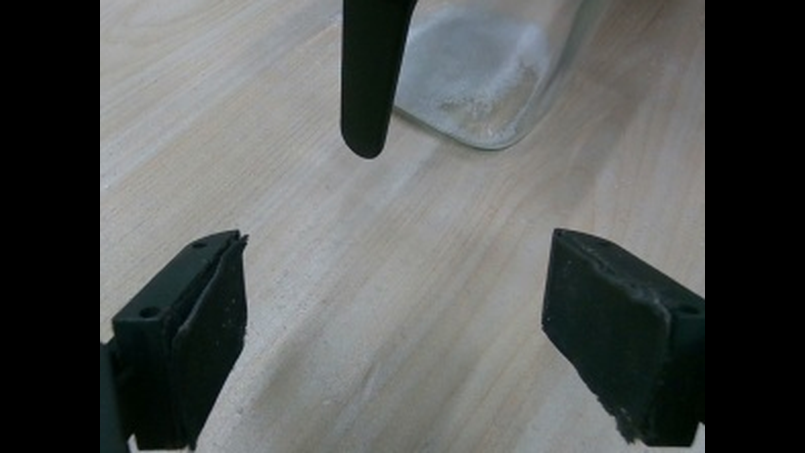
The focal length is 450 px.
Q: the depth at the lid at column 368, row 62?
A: 11.4 centimeters
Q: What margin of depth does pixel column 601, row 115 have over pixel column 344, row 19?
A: 7.4 centimeters
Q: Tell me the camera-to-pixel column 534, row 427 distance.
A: 12.2 centimeters
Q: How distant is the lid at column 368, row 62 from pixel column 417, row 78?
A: 7.5 centimeters
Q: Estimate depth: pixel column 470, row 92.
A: 18.3 centimeters
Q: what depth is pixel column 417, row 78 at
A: 18.5 centimeters
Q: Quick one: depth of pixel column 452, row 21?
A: 20.6 centimeters
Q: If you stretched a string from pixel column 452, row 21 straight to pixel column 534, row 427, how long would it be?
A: 17.1 centimeters
